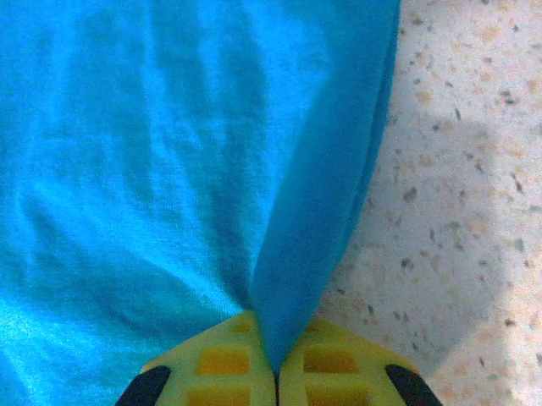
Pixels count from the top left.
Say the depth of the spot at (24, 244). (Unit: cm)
Approximately 12.5 centimetres
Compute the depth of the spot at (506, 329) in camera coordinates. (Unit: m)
Approximately 0.079 metres
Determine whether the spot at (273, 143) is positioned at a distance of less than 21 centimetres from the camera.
Yep
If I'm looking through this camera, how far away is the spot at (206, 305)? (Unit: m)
Approximately 0.104 metres
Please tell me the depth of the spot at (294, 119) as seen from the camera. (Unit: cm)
Approximately 9.9 centimetres
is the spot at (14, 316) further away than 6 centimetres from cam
Yep
